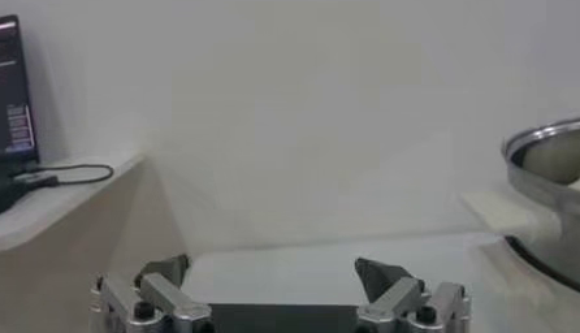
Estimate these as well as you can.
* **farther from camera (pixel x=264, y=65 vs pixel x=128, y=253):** Pixel x=128, y=253.
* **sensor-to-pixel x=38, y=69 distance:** 70.1 cm.
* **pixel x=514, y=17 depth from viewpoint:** 63.0 cm.
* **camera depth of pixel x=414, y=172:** 69.7 cm.
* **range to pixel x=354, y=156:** 69.8 cm.
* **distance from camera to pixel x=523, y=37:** 63.6 cm.
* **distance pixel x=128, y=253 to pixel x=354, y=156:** 45.1 cm.
